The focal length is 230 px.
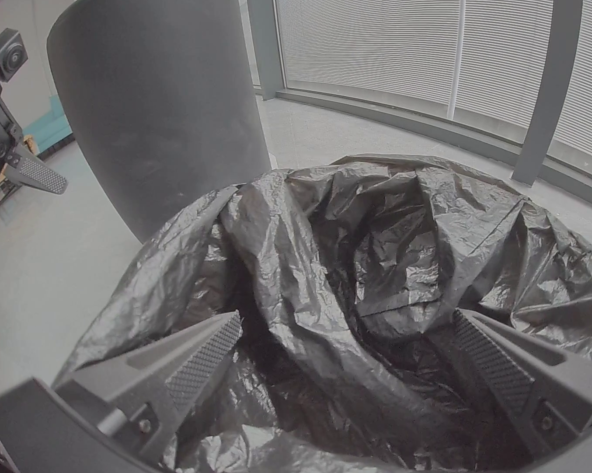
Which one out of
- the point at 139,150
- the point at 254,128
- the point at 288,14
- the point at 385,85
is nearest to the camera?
the point at 139,150

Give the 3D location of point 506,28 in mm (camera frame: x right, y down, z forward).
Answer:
(551, -557, 276)

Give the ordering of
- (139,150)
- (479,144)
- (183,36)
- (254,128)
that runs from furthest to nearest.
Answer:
(479,144), (254,128), (139,150), (183,36)

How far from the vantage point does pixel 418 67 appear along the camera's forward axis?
58.2 centimetres

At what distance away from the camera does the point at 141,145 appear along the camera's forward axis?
0.25 m

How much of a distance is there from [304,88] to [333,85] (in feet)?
0.89

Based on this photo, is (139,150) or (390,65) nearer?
(139,150)

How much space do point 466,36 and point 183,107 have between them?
784mm

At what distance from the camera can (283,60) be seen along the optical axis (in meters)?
1.17

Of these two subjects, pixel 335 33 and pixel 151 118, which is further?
pixel 335 33

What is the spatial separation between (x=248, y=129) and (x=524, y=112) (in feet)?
2.46

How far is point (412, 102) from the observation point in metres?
0.69

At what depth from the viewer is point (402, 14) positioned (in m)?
0.49

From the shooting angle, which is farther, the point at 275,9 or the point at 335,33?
the point at 275,9

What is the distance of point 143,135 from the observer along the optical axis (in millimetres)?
245

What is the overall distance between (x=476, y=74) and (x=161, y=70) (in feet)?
2.63

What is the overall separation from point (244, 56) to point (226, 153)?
0.16m

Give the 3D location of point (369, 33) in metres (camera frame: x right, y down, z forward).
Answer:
(0.260, -0.798, 0.646)

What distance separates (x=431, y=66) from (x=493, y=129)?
30.7cm

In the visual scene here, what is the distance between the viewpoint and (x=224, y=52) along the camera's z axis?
249 mm

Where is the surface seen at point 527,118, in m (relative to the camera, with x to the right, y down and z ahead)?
(0.658, -0.324, 0.378)

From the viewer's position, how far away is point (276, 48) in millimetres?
1114

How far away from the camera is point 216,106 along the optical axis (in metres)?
0.28
